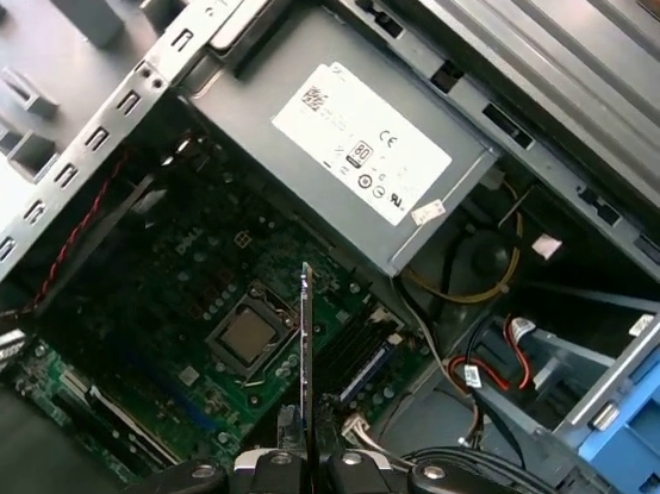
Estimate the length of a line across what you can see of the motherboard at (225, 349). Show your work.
Real span ≈ 24.5 cm
Edges: (119, 475), (318, 240)
Span in the image = √((318 − 119)² + (475 − 240)²) = 308 px
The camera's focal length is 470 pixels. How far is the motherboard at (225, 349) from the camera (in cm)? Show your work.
Distance = focal length × real span ÷ span in the image = 470 × 24.5 ÷ 308 = 37.4 cm
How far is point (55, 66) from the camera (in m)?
0.38
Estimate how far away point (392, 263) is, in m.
0.23
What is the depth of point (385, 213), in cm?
22.6
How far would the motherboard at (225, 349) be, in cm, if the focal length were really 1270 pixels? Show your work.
Distance = focal length × real span ÷ span in the image = 1270 × 24.5 ÷ 308 = 101.0 cm
